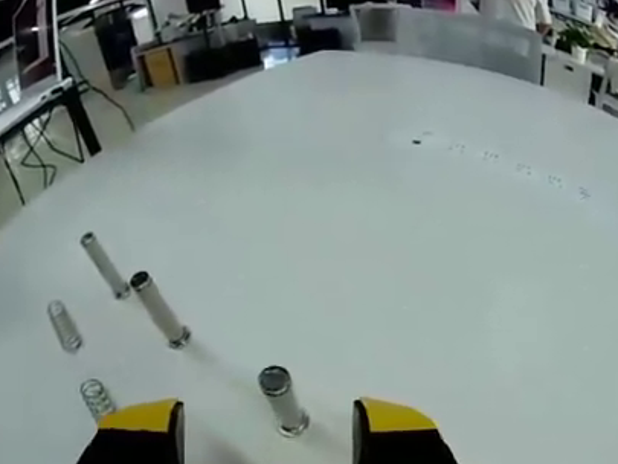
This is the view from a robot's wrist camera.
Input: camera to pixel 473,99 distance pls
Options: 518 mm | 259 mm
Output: 518 mm
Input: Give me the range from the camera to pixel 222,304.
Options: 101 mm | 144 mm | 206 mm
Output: 206 mm
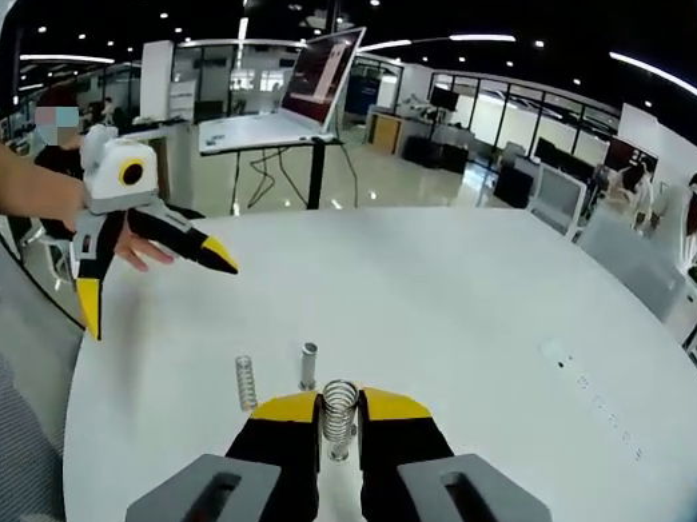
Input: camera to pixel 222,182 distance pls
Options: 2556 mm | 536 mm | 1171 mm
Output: 2556 mm
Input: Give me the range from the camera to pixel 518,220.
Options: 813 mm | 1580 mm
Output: 813 mm
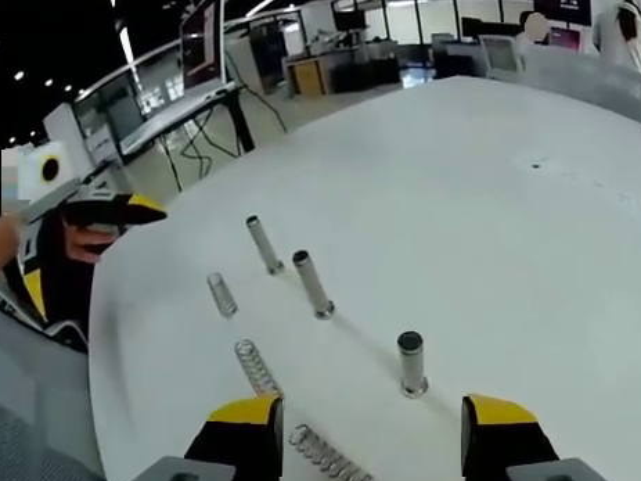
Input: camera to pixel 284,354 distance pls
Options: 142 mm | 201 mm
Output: 201 mm
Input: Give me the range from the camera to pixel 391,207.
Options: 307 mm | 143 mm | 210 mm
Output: 307 mm
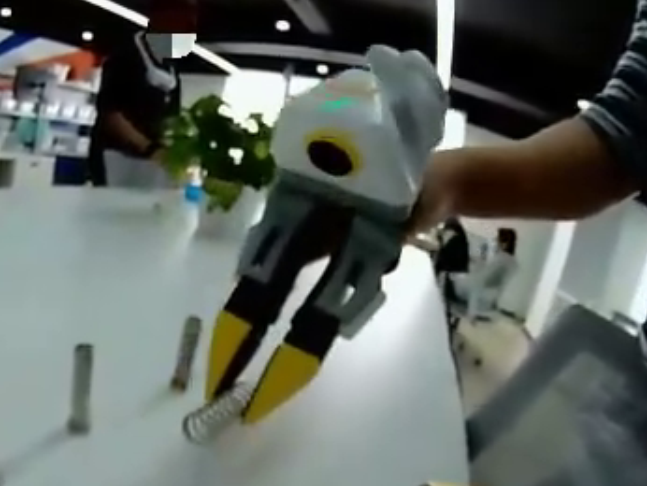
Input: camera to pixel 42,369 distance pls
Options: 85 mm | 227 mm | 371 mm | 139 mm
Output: 227 mm
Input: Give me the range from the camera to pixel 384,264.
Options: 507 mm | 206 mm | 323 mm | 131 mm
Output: 206 mm
